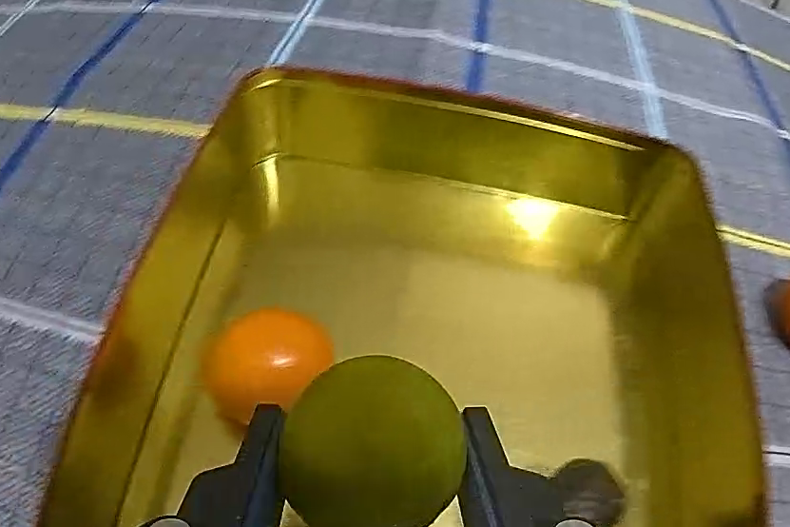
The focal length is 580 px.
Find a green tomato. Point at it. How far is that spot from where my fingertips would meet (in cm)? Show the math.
Where the fingertips would meet: pixel (366, 419), depth ≈ 13.1 cm
Green tomato: pixel (374, 442), depth ≈ 9.4 cm
Forward = object depth - fingertip depth = 9.4 - 13.1 = -3.7 cm
Right of the fingertips ≈ 0.1 cm
Down from the fingertips ≈ -0.6 cm
Distance = sqrt(forward^2 + right^2 + down^2) = sqrt((-3.7)^2 + 0.1^2 + (-0.6)^2) = 3.7 cm
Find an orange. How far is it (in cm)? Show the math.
Position in the image: (268, 353)
Edge pixels: (218, 409), (304, 316)
Apparent size = sqrt((304 - 218)^2 + (409 - 316)^2) = 127 px
Physical size ≈ 3.7 cm
Depth = focal length * physical size / apparent size = 580 * 3.7 / 127 = 16.9 cm
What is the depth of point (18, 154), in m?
0.24
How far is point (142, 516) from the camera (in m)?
0.15
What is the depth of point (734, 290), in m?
0.16
